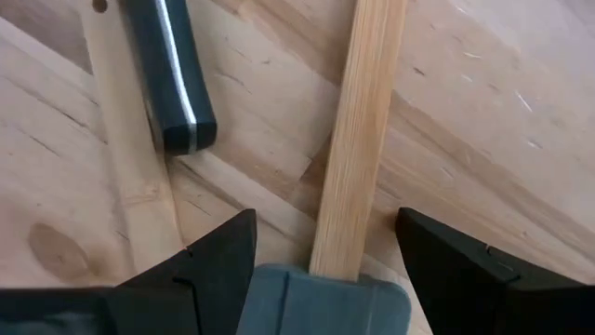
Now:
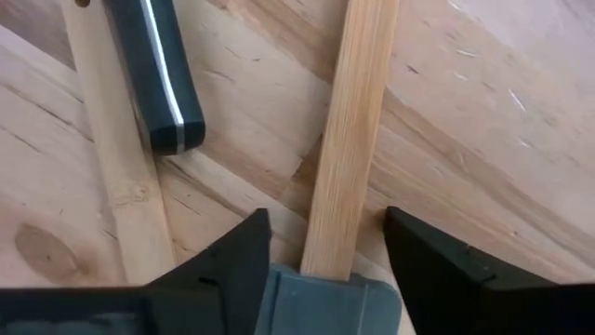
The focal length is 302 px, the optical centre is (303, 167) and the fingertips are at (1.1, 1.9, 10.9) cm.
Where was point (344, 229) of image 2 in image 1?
[352, 230]
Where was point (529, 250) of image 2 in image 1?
[538, 251]
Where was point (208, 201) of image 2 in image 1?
[218, 201]
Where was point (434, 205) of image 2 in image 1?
[442, 205]
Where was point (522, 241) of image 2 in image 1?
[530, 241]
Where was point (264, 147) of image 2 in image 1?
[273, 148]
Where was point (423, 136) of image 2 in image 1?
[430, 137]
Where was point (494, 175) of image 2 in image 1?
[501, 176]
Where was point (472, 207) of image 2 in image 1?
[480, 207]
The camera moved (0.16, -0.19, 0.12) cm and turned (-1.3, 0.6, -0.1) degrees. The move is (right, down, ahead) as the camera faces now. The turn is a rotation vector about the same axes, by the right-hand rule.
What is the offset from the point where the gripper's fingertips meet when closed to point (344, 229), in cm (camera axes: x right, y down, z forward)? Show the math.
Same point in image 1: (352, 230)
Lens distortion: small
Corrected for the turn = (352, 230) rotated by (1.3, -0.6, 0.1) degrees = (348, 223)
Parallax in y = 223 - 229 = -6 px, too small to triangulate
Depth by eye ≈ 8.8 cm
Right of the camera = (x - centre x) × depth / focal length = (344 - 303) × 8.8 / 302 = 1.2 cm
Down from the camera = (y - centre y) × depth / focal length = (229 - 167) × 8.8 / 302 = 1.8 cm
From the fingertips = (right, down, depth) - fingertips = (1.2, 1.8, 8.8) - (1.1, 1.9, 10.9) = (0.1, -0.1, -2.1) cm
Between the fingers? yes
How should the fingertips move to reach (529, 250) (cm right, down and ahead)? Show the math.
Same point in image 1: (538, 251)
Lens distortion: small
Corrected for the turn = (538, 251) rotated by (1.3, -0.6, 0.1) degrees = (531, 243)
Parallax in y = 243 - 250 = -7 px, too small to triangulate
Depth by eye ≈ 9.9 cm
Right of the camera = (x - centre x) × depth / focal length = (529 - 303) × 9.9 / 302 = 7.4 cm
Down from the camera = (y - centre y) × depth / focal length = (250 - 167) × 9.9 / 302 = 2.7 cm
From the fingertips = (right, down, depth) - fingertips = (7.4, 2.7, 9.9) - (1.1, 1.9, 10.9) = (6.3, 0.8, -1.0) cm
Between the fingers? no
